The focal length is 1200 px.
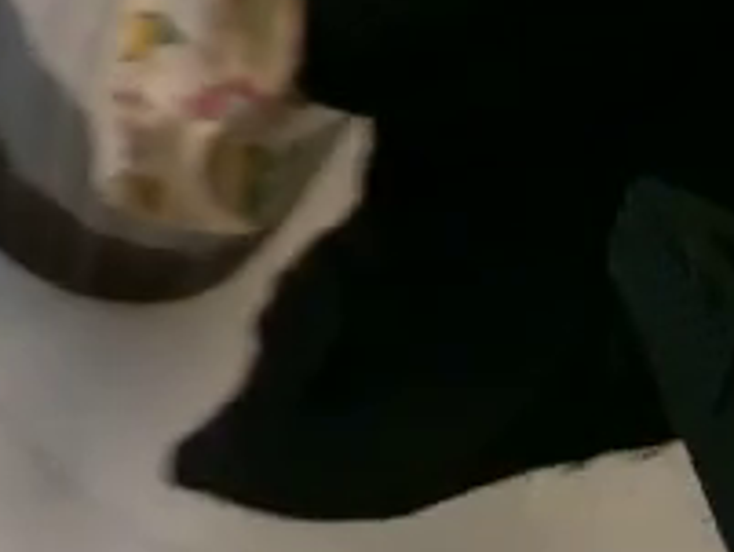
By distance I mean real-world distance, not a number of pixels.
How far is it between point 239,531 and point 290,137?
422mm

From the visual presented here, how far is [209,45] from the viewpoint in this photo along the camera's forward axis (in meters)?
0.503

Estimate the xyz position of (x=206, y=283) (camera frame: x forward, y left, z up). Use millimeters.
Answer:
(962, 129, -7)

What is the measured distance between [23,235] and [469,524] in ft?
1.371

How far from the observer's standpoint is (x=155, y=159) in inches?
21.76

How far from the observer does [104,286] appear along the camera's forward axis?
922 millimetres

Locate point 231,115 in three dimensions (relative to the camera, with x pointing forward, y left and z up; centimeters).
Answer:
(53.1, 6.0, 7.1)

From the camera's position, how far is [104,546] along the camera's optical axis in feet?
2.785

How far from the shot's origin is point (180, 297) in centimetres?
96.5

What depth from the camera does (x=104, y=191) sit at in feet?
1.917

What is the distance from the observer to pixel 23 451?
855 mm

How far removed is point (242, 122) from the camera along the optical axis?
0.539 m

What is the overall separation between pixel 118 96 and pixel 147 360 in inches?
16.95

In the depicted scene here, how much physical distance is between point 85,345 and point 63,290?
0.050 metres

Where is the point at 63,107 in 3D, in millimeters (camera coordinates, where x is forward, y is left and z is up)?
(681, 176, 98)

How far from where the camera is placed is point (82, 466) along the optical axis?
2.856ft
